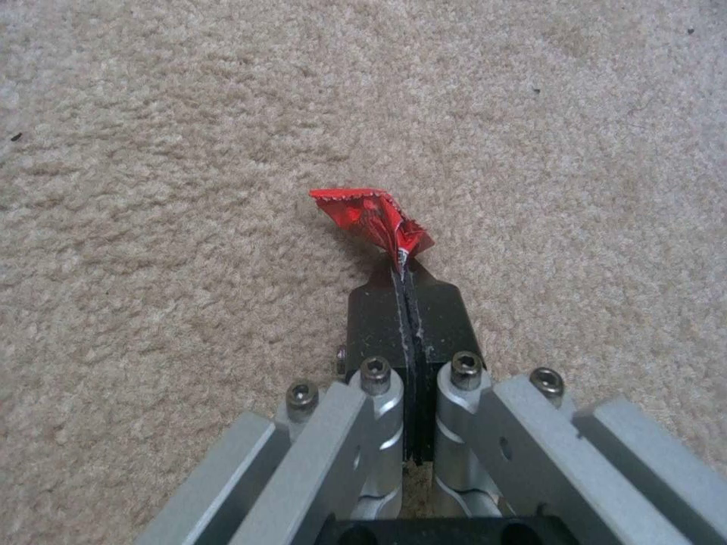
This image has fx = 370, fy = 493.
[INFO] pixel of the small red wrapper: (x=371, y=216)
